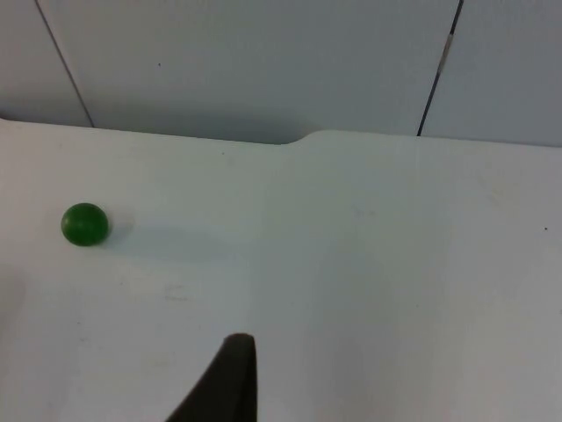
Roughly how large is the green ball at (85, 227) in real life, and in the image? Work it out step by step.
Real size ≈ 4.2 cm
Edge pixels: (85, 203), (85, 245)
Size in the image = 245 − 203 = 42 px
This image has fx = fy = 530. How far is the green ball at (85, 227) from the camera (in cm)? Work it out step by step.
Distance from the camera = focal length × real size ÷ size in the image = 530 × 4.2 ÷ 42 = 53.0 cm
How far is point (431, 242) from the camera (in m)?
0.549
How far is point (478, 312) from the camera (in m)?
0.506
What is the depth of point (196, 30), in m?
0.532
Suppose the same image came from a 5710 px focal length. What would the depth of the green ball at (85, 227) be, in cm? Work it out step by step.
Distance from the camera = focal length × real size ÷ size in the image = 5710 × 4.2 ÷ 42 = 571.0 cm
